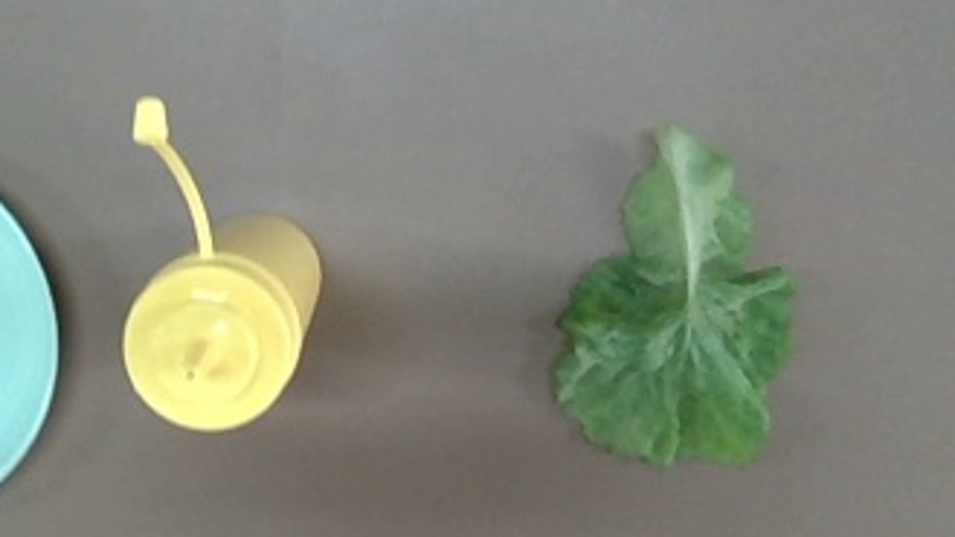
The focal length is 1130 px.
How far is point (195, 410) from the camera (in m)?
0.406
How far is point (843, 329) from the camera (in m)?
0.568
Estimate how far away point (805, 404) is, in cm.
57.4
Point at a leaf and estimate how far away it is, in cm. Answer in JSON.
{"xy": [677, 329], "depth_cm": 55.6}
